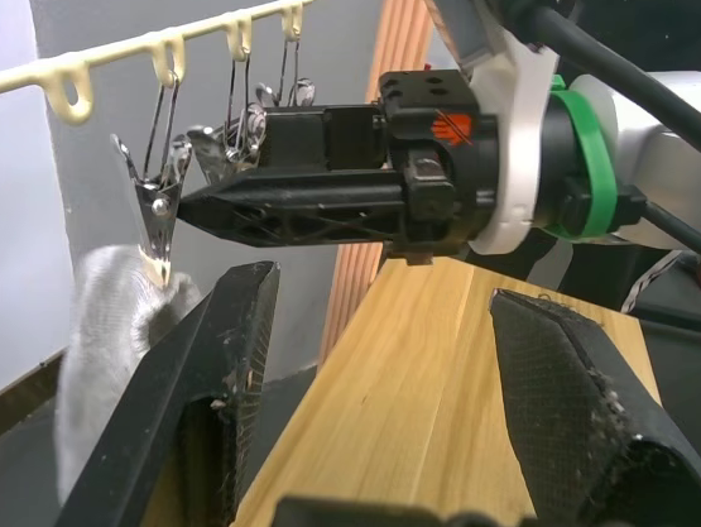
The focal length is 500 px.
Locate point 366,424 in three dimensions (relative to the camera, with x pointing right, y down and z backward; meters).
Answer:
(0.013, 0.126, -0.389)

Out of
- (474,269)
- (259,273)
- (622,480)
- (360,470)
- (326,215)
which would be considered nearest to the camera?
(622,480)

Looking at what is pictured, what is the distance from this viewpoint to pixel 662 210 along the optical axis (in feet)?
0.509

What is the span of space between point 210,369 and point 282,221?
0.084m

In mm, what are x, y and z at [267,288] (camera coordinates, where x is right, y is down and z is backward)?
(-15, 4, -89)

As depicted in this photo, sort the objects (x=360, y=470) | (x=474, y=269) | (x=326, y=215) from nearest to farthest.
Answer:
(x=326, y=215)
(x=360, y=470)
(x=474, y=269)

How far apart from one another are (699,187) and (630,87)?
7.2cm

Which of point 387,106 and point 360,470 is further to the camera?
point 360,470

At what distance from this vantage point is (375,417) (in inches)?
15.52

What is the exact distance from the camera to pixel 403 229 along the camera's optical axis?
15.1 centimetres

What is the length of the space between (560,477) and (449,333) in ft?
1.353

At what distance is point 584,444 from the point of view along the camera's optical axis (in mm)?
67

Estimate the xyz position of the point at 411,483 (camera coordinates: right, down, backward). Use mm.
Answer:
(43, 155, -348)

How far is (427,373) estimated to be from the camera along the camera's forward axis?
436mm

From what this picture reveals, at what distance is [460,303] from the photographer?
0.515 m

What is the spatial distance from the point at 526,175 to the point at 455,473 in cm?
27.6

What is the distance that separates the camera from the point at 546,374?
0.078 metres

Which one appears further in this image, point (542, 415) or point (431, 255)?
point (431, 255)

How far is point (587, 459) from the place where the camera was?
6.6 centimetres

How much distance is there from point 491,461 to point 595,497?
330 mm

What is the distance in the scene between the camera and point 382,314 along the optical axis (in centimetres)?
49.8

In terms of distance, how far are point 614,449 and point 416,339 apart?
1.352 ft
